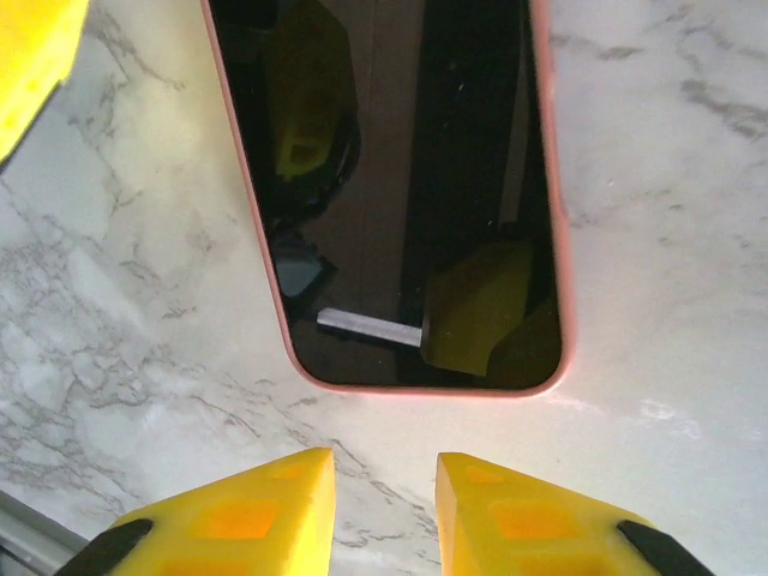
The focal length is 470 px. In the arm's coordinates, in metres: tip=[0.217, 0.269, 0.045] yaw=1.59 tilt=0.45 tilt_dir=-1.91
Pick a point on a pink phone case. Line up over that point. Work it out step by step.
Pink phone case: pixel (543, 47)
Where the gripper would land: (439, 401)
Error right in the image ≈ 0.019 m
Error up in the image ≈ 0.082 m
Image right, in the arm's axes = (cos(yaw), sin(yaw)) = (cos(1.59), sin(1.59)) = (-0.019, 1.000)
Image up, in the arm's axes = (-sin(yaw), cos(yaw)) = (-1.000, -0.019)
Move = error right · image right + error up · image up = 0.019 · (-0.019, 1.000) + 0.082 · (-1.000, -0.019) = (-0.082, 0.017) m
New position = tip + move = (0.217, 0.269) + (-0.082, 0.017) = (0.135, 0.286) m
Distance to move = √((-0.082)² + 0.017²) = 0.084 m
Lined up before moving (within 0.02 m)? 0.084 ≥ 0.02, so no
